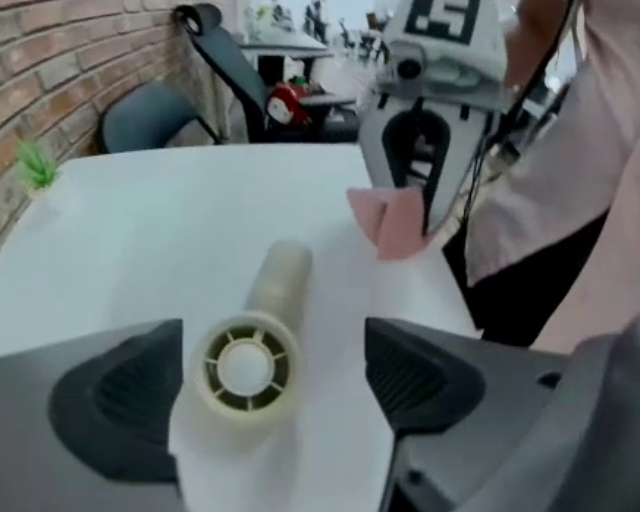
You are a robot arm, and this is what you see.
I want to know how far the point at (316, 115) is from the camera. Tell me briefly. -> Maybe 0.812 meters.
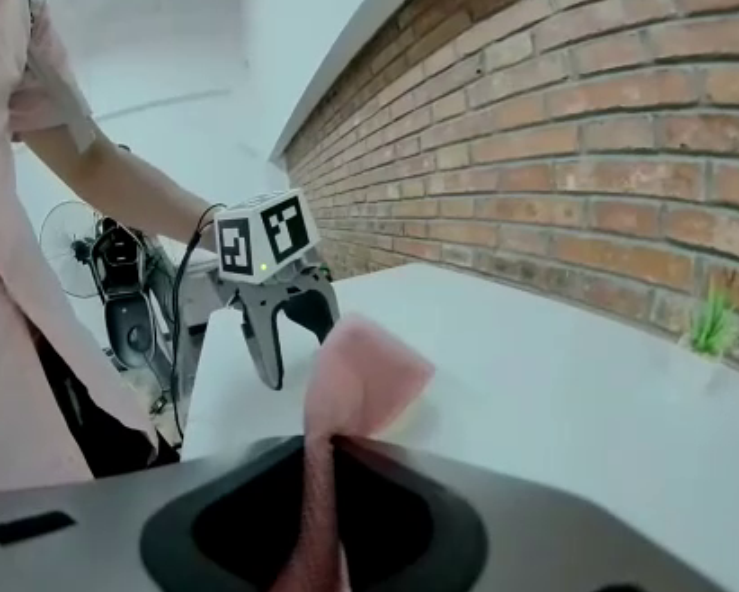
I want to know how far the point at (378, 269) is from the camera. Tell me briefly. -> Maybe 1.073 meters.
